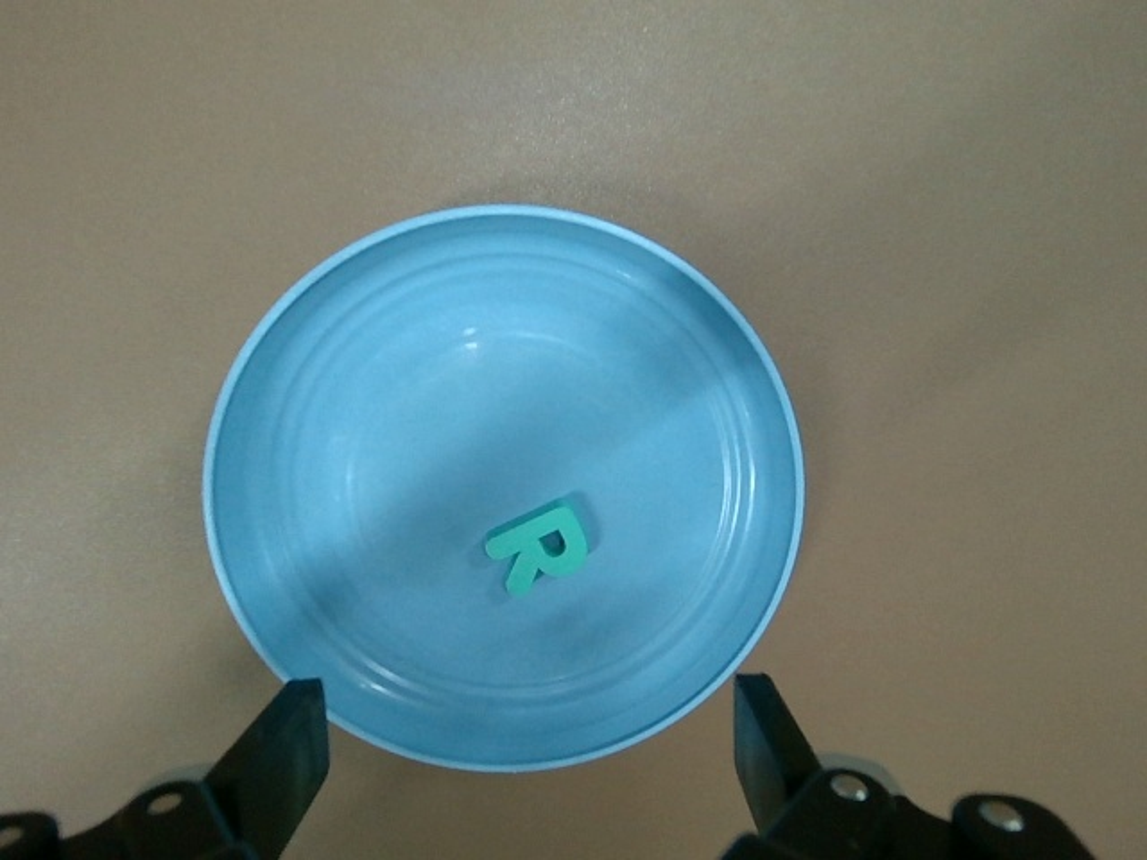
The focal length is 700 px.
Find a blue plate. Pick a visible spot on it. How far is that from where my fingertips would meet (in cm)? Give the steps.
Where the fingertips would meet: at (531, 685), depth ~ 16.4 cm
Blue plate: at (504, 482), depth ~ 24.9 cm
Forward = object depth - fingertip depth = 24.9 - 16.4 = 8.5 cm
Right of the fingertips ~ -1.5 cm
Down from the fingertips ~ -4.2 cm
Total distance = sqrt(forward**2 + right**2 + down**2) = sqrt(8.5**2 + (-1.5)**2 + (-4.2)**2) = 9.6 cm
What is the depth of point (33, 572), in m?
0.249
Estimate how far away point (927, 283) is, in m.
0.246
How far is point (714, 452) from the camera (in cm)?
24.8
